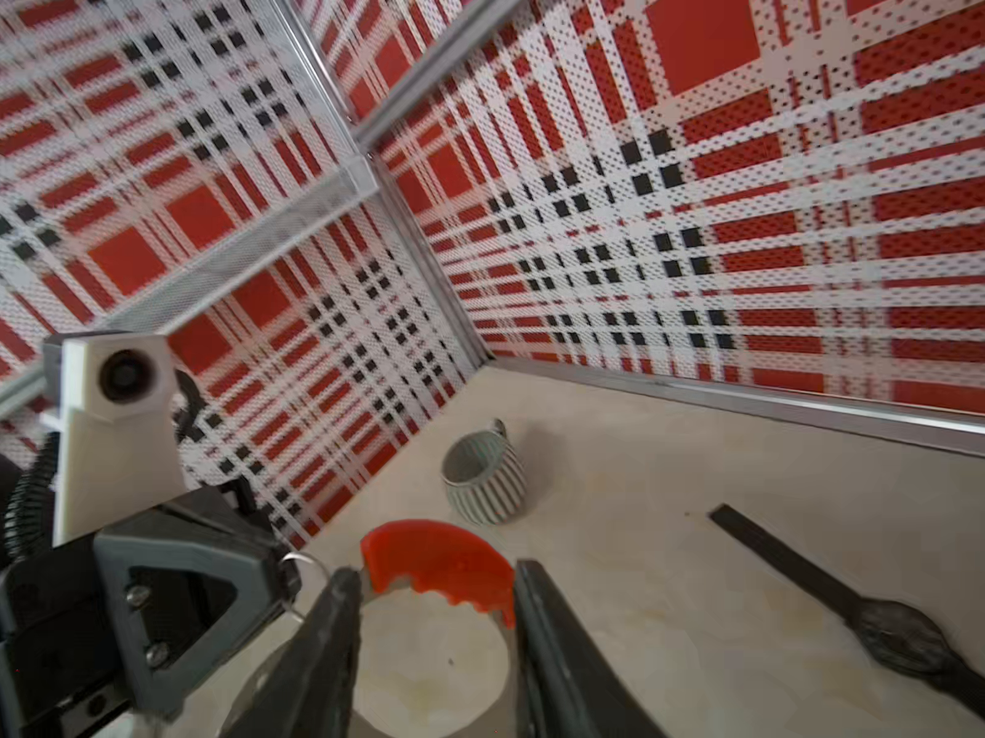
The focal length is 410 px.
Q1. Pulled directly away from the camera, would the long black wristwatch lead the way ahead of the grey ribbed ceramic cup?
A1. No.

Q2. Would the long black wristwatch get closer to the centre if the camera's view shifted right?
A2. Yes.

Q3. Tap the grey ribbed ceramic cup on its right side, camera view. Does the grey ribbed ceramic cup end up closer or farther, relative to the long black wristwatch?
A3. Farther.

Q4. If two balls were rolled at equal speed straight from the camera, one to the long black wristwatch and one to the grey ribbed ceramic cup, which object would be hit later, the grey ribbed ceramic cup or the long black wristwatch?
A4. The grey ribbed ceramic cup.

